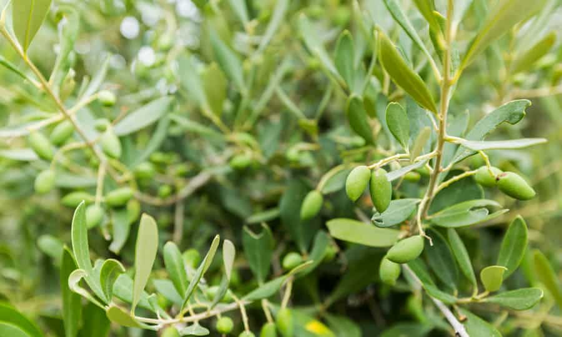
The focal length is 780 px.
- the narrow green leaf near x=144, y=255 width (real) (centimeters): 1
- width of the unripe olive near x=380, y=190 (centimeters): 1
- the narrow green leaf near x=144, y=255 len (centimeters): 4
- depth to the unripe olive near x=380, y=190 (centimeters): 35
